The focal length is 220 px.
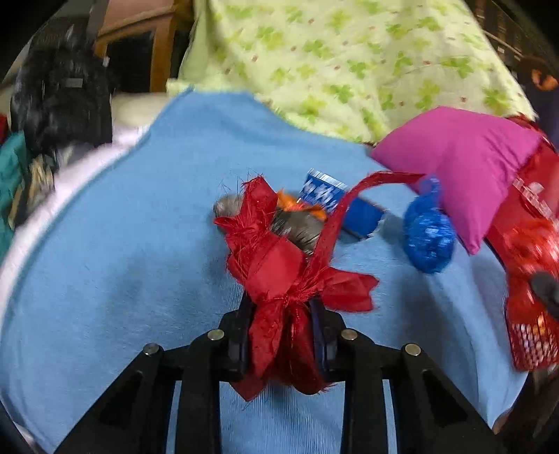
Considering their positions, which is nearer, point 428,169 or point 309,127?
point 428,169

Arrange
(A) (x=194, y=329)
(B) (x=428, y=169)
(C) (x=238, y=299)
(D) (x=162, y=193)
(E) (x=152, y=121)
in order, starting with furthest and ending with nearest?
(E) (x=152, y=121)
(B) (x=428, y=169)
(D) (x=162, y=193)
(C) (x=238, y=299)
(A) (x=194, y=329)

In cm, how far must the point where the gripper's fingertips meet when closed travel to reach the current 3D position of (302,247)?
5.7

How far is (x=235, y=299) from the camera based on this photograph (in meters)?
0.161

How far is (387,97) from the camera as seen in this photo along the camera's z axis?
64.2 cm

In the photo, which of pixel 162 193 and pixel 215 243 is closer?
pixel 215 243

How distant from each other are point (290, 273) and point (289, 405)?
91mm

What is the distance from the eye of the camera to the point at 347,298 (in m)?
0.118

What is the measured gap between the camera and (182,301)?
15.0 centimetres

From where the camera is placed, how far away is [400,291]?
0.628ft

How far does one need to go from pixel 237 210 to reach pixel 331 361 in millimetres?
153

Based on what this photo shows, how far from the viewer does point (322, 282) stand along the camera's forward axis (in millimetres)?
109

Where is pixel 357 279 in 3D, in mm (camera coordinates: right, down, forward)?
(45, 23, 117)

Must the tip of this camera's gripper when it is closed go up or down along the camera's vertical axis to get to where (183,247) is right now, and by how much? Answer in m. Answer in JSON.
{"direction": "up", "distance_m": 0.028}

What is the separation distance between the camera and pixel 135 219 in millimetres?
202

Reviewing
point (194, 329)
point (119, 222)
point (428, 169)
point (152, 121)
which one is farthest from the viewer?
point (152, 121)

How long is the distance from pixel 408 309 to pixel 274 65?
0.841 meters

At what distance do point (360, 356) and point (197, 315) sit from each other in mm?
122

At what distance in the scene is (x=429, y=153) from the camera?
340 mm

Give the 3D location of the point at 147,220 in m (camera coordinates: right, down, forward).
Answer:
(-0.146, -0.022, 0.205)

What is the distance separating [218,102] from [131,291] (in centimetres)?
48.8

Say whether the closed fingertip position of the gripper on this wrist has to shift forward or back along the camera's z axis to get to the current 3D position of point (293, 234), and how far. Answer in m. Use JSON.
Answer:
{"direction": "forward", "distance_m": 0.050}

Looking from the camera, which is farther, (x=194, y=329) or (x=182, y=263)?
(x=182, y=263)

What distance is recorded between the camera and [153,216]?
8.30 inches

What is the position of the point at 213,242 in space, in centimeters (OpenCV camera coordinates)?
(-6.3, 0.3, 20.0)

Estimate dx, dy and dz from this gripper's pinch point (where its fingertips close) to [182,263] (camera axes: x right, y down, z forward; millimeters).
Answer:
(-85, -14, 45)

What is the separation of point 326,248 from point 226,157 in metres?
0.294
